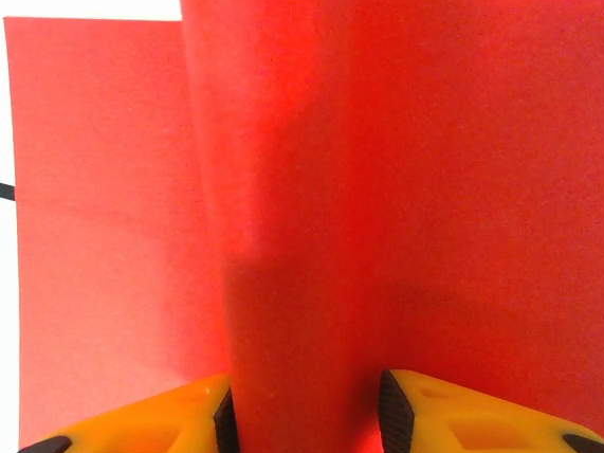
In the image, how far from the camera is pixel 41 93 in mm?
102

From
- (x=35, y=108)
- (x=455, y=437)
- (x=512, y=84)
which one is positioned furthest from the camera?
(x=35, y=108)

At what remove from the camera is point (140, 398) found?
0.110 metres

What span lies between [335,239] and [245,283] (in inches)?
0.70

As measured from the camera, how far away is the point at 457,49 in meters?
0.083

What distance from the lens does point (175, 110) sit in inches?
3.71

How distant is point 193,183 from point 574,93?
3.19 inches

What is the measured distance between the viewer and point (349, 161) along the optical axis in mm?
86

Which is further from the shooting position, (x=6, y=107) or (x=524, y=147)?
(x=6, y=107)

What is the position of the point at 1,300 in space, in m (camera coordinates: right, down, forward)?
(-0.084, 0.021, 0.116)

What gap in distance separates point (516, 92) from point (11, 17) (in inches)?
4.53

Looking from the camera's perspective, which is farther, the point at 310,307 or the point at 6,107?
the point at 6,107

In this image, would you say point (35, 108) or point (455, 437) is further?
point (35, 108)

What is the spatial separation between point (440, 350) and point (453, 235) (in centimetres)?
2.6

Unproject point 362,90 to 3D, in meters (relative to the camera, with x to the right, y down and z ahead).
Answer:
(0.012, -0.027, 0.085)

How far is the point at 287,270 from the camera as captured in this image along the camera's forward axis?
70 mm

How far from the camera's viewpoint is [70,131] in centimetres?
10.1

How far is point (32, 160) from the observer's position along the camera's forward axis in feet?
0.346

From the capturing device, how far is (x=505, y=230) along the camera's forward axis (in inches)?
3.41

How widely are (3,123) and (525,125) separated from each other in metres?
0.122

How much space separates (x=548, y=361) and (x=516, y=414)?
0.090ft

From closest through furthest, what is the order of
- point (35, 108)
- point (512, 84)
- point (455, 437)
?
1. point (455, 437)
2. point (512, 84)
3. point (35, 108)

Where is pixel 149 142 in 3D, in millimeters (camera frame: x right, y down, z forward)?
(-35, -19, 97)
